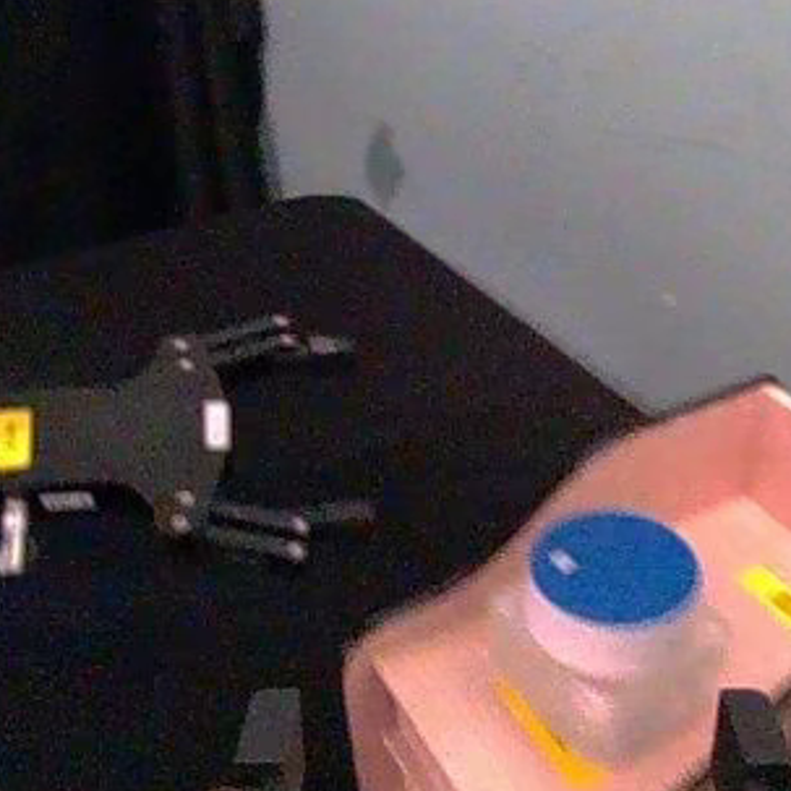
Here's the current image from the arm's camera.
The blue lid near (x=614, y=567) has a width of 5.0 centimeters.
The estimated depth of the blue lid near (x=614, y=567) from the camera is 31.1 centimeters.
